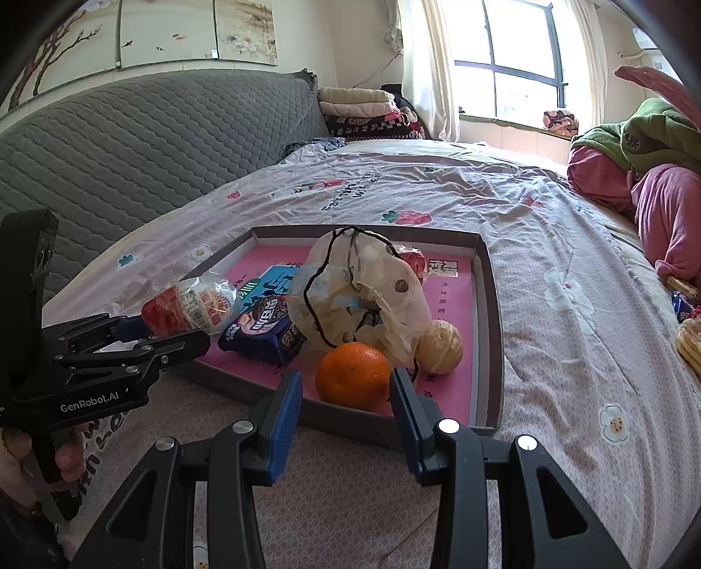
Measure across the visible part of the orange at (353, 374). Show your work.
Real size ≈ 3.3 cm
Edge pixels: (347, 407), (359, 342)
Apparent size = √((359 − 347)² + (407 − 342)²) = 66 px
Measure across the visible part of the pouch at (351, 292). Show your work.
Real size ≈ 8.9 cm
Edge pixels: (298, 269), (429, 327)
Apparent size = √((429 − 298)² + (327 − 269)²) = 143 px
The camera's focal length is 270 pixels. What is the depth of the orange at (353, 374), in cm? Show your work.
Depth = focal length × real size ÷ apparent size = 270 × 3.3 ÷ 66 = 13.5 cm
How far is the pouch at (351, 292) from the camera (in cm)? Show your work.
Depth = focal length × real size ÷ apparent size = 270 × 8.9 ÷ 143 = 16.8 cm
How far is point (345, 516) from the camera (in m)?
0.10
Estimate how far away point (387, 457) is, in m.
0.13
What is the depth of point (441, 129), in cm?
194.3
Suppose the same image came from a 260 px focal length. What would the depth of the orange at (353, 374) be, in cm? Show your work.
Depth = focal length × real size ÷ apparent size = 260 × 3.3 ÷ 66 = 13.0 cm
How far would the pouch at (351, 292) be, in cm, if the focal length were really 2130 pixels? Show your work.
Depth = focal length × real size ÷ apparent size = 2130 × 8.9 ÷ 143 = 132.6 cm
